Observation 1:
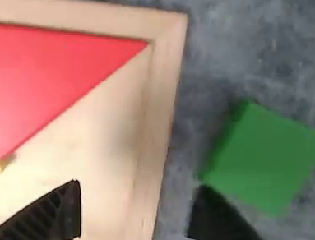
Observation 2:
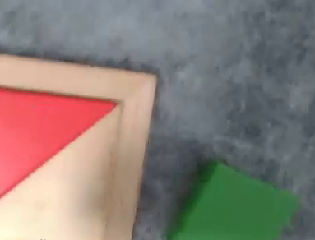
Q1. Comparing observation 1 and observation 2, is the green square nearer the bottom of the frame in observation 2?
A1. yes

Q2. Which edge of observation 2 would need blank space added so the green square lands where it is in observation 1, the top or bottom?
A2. bottom

